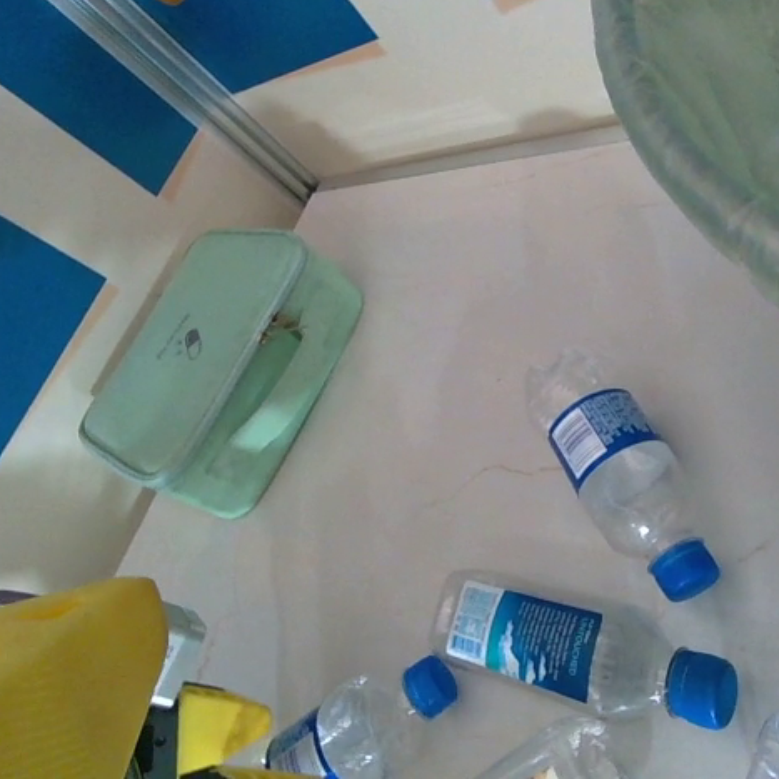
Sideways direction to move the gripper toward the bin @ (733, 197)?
right
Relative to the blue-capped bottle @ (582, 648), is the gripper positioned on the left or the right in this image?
left
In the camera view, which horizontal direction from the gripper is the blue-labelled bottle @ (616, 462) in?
right
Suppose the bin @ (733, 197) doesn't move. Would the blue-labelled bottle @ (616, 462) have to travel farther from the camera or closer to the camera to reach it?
closer
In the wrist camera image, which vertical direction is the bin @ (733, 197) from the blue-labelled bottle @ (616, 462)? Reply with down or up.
up
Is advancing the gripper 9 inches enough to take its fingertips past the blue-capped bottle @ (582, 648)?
yes
